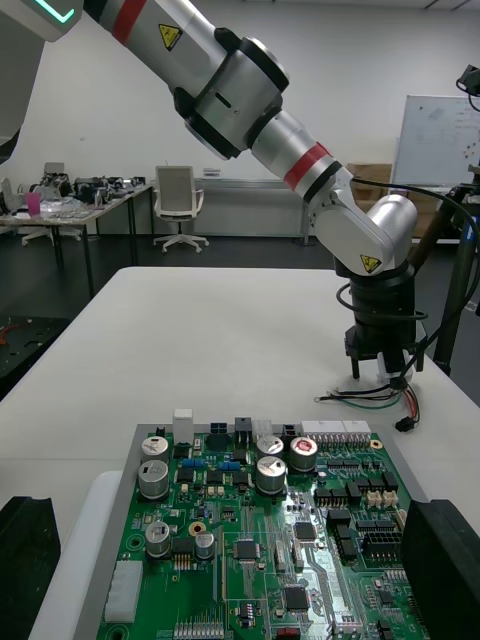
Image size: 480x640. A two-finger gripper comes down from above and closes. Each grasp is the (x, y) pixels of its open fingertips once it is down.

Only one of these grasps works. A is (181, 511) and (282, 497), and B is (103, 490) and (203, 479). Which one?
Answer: B

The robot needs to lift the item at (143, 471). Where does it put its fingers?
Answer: [[121, 491], [187, 480]]

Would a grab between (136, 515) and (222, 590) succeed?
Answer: Yes

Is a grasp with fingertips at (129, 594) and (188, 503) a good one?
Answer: Yes

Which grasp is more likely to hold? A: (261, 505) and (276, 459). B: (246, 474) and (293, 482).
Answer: B

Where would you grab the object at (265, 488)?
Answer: [[238, 477], [301, 485]]

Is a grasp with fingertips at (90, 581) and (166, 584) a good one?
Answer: Yes

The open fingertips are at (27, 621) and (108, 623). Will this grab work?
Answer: No

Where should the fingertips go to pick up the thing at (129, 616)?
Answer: [[88, 593], [163, 594]]

